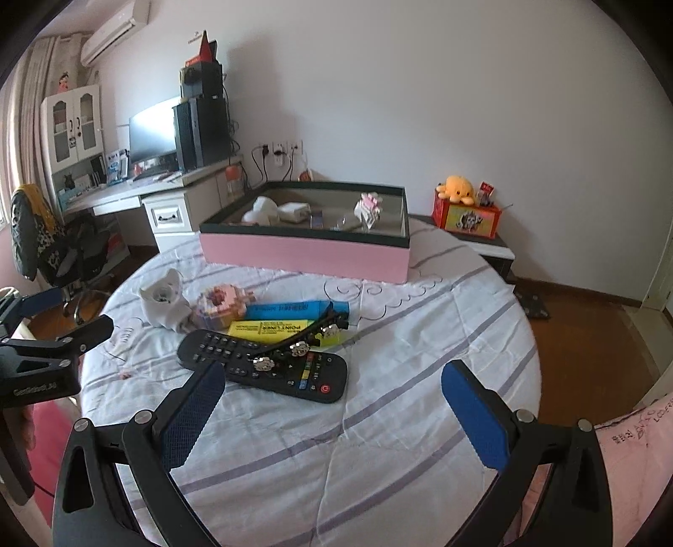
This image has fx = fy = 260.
ok so point (x=419, y=468) and point (x=233, y=181), which one is further away from the camera in this shot
point (x=233, y=181)
ok so point (x=315, y=115) and point (x=313, y=188), which one is further away from the camera in this shot
point (x=315, y=115)
ok so point (x=158, y=176) and point (x=284, y=222), which one is further away from the camera in this shot
point (x=158, y=176)
